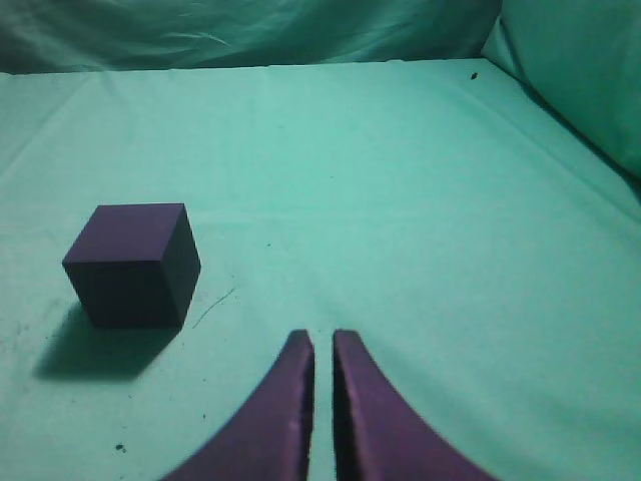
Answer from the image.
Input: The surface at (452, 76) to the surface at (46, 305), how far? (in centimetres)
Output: ~55.6 cm
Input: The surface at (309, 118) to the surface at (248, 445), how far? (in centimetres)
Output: ~51.6 cm
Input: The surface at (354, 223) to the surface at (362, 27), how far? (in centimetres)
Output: ~43.3 cm
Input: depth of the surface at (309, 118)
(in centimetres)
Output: ~56.3 cm
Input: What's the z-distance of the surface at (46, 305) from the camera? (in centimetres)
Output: ~32.4 cm
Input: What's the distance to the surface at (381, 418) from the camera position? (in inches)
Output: ~3.1 in
